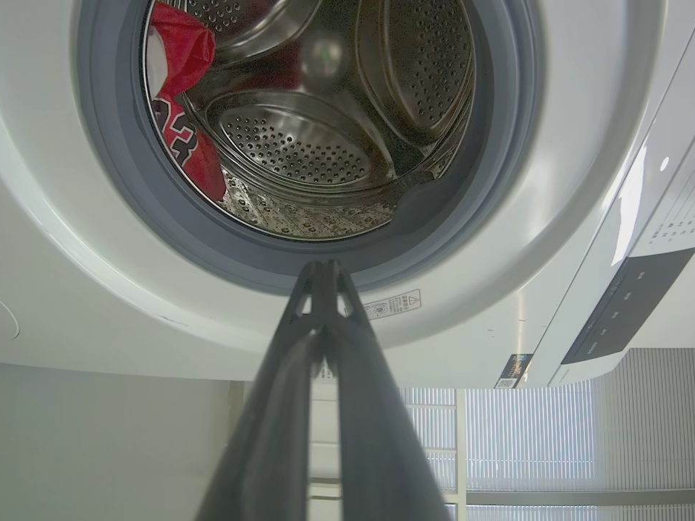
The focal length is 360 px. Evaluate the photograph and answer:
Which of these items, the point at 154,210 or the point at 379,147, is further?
the point at 379,147

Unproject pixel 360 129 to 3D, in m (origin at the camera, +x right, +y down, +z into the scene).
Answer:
(0.028, -0.268, 0.718)

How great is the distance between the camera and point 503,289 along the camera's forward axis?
345 mm

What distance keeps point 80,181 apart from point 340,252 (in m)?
0.256

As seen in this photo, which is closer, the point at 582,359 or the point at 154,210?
the point at 154,210

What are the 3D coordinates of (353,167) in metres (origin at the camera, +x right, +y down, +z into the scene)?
(0.013, -0.197, 0.748)

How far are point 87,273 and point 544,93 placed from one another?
1.398 ft

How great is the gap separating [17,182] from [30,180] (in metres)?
0.010

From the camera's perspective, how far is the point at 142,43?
29.5 cm

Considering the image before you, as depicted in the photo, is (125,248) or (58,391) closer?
(125,248)

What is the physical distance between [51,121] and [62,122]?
0.010 metres

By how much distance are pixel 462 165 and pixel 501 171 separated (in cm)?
3.4

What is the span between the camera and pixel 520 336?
369 mm

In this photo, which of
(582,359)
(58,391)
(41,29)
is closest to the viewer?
(41,29)

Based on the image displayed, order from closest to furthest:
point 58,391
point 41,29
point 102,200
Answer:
point 41,29 → point 102,200 → point 58,391

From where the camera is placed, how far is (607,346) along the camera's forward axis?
0.403 m

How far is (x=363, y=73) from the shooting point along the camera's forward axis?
65.0cm

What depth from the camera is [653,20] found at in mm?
211

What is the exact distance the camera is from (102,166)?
0.293 m

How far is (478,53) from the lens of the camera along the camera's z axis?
23.5cm

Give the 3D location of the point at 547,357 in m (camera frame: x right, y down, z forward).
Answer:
(0.216, 0.105, 0.393)

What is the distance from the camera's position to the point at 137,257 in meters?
0.348

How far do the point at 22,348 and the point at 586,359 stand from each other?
0.676m
